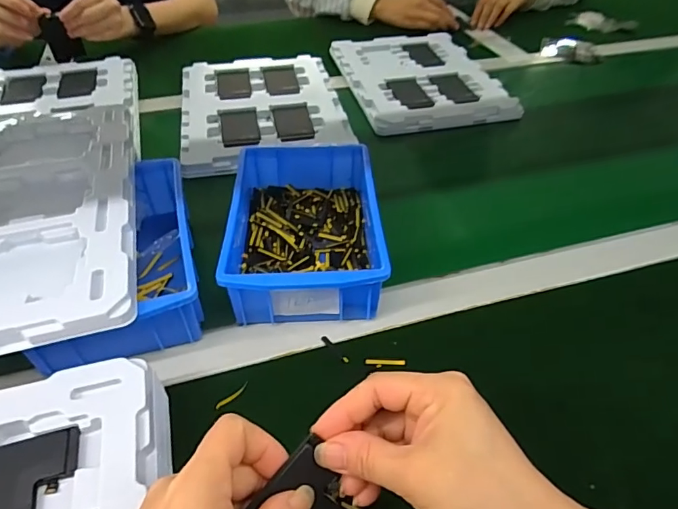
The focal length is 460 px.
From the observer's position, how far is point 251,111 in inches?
25.56

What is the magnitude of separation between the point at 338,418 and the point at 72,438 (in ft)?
0.545

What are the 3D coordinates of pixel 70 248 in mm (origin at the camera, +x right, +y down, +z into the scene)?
(-208, -5, 360)

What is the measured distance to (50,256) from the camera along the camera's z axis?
35.8 centimetres

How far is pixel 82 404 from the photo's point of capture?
288 mm

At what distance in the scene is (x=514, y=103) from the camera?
0.680 m

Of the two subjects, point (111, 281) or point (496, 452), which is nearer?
point (496, 452)

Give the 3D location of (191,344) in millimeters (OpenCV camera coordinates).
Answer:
(-121, 74, 379)

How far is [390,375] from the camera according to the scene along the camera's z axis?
24.4cm

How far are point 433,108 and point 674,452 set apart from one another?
498 millimetres

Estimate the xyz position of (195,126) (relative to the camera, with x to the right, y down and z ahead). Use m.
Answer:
(-0.188, -0.168, 0.608)

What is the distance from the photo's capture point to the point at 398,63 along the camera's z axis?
77.9cm

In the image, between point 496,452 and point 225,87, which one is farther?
point 225,87

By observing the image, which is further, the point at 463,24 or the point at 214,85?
the point at 463,24

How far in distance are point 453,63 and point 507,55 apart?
0.515 ft

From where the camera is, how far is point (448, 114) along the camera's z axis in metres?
0.654

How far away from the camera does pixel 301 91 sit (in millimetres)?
691

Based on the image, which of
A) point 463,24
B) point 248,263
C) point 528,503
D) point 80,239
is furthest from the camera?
point 463,24

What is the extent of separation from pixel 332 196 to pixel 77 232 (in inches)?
9.75

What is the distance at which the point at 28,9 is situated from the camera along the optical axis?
0.667m

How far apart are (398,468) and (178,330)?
21.7 centimetres

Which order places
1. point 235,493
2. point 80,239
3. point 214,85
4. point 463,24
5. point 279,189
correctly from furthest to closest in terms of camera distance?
point 463,24 → point 214,85 → point 279,189 → point 80,239 → point 235,493

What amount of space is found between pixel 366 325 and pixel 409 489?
0.623 feet
